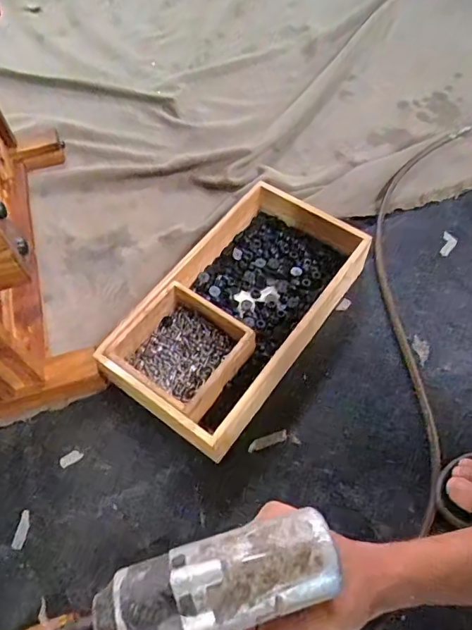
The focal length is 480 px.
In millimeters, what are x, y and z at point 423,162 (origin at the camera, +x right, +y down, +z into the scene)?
(315, -256, 807)

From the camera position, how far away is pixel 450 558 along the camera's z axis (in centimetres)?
32.5

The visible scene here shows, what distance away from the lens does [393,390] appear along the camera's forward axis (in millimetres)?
646

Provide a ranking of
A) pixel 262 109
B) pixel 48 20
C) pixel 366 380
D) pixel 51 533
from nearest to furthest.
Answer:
pixel 51 533 → pixel 366 380 → pixel 262 109 → pixel 48 20

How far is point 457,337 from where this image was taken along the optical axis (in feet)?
2.238

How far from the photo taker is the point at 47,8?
129.3 cm

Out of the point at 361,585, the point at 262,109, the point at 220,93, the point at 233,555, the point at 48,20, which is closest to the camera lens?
the point at 233,555

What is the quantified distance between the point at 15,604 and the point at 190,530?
0.207 meters

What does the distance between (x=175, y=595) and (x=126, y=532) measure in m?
0.378

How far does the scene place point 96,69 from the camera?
1093 millimetres

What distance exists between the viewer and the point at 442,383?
0.655 metres

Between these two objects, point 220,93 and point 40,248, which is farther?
point 220,93

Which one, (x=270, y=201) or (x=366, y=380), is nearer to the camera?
(x=366, y=380)

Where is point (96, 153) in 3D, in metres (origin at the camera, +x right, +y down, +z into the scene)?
(-0.272, -0.316, 0.941)

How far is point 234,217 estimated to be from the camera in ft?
2.460

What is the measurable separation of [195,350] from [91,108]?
0.625 meters

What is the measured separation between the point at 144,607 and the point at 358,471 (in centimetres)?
41.9

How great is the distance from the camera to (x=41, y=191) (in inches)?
33.07

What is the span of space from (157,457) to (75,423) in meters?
0.119

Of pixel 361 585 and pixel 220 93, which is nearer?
pixel 361 585

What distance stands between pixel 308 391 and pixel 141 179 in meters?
0.483

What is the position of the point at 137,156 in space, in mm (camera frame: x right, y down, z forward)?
(-187, -301, 911)

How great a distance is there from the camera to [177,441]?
2.074 ft
